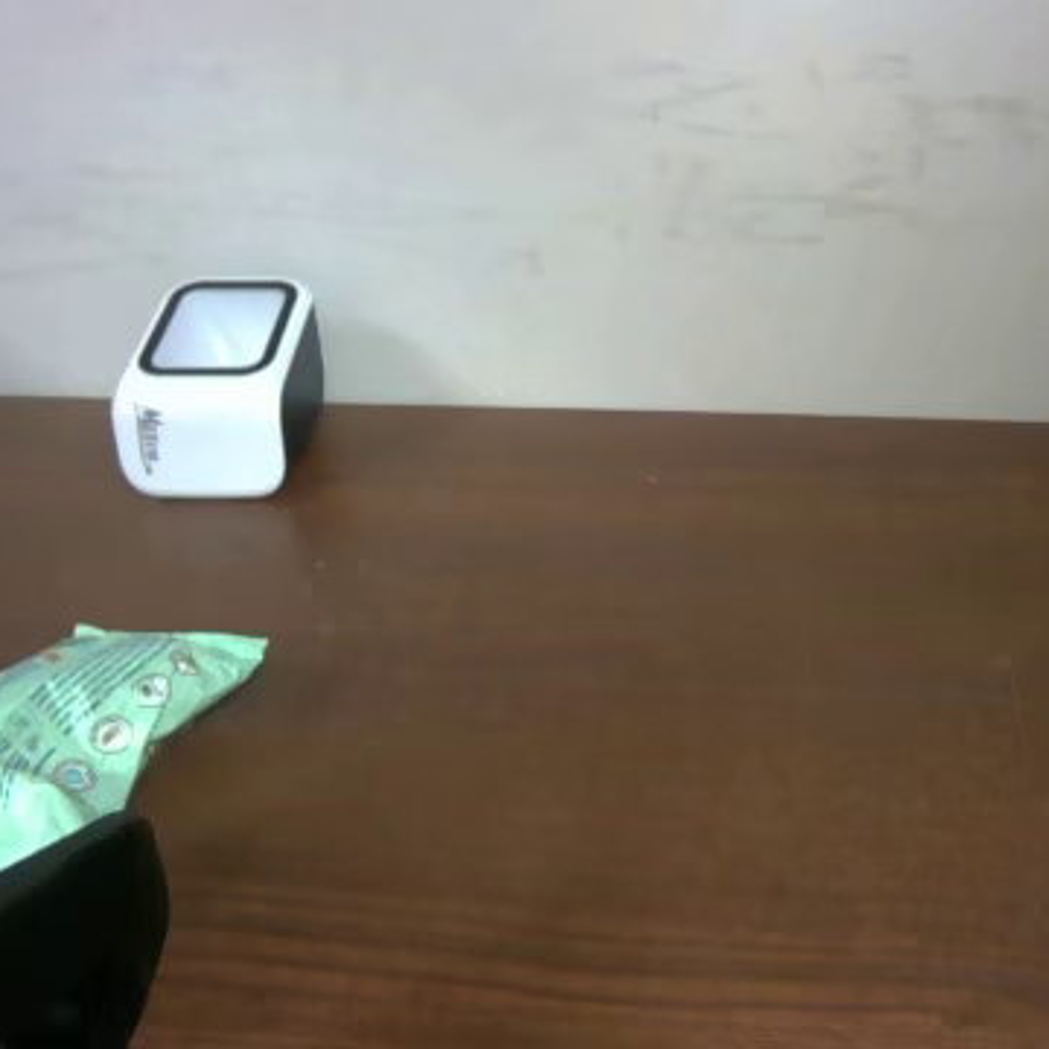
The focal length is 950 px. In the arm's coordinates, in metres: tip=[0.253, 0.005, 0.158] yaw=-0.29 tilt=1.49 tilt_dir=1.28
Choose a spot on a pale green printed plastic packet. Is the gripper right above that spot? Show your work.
Pale green printed plastic packet: at (27, 761)
Spot straight below the gripper: below the picture
Error right in the picture ~ -0.173 m
Error up in the picture ~ 0.134 m
Picture right, in the arm's axes = (cos(yaw), sin(yaw)) = (cos(-0.29), sin(-0.29)) = (0.958, -0.286)
Picture up, in the arm's axes = (-sin(yaw), cos(yaw)) = (0.286, 0.958)
Move = error right * picture right + error up * picture up = -0.173 * (0.958, -0.286) + 0.134 * (0.286, 0.958) = (-0.127, 0.178) m
New position = tip + move = (0.253, 0.005) + (-0.127, 0.178) = (0.126, 0.183) m
Distance to move = sqrt((-0.127)**2 + 0.178**2) = 0.219 m
Lined up (within 0.02 m)? 0.219 >= 0.02, so no
